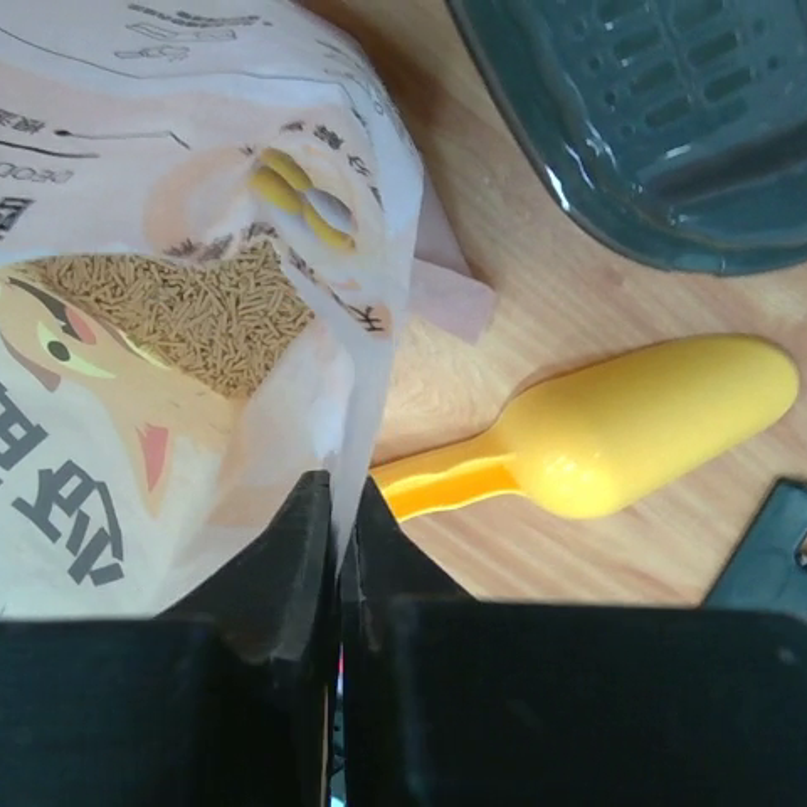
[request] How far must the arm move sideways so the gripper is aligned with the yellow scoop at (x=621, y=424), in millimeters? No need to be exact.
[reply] That's 116 mm right.
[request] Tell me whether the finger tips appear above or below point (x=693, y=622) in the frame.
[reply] The finger tips appear above point (x=693, y=622) in the frame.
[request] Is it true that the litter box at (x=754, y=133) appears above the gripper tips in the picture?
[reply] Yes.
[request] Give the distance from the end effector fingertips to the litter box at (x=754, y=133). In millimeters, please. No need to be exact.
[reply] 148 mm, roughly.
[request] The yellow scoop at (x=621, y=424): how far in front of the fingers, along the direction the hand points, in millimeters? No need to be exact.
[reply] The yellow scoop at (x=621, y=424) is 89 mm ahead.
